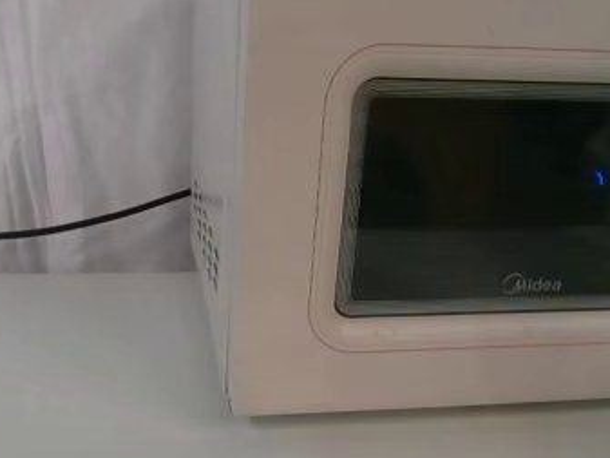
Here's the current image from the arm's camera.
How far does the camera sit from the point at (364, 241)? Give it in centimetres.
38cm
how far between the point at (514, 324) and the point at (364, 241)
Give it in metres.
0.10m
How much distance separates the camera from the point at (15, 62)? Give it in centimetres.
61cm
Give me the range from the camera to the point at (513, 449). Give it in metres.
0.41m
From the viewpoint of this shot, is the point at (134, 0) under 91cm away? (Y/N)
Y
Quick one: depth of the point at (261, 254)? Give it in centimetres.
36cm
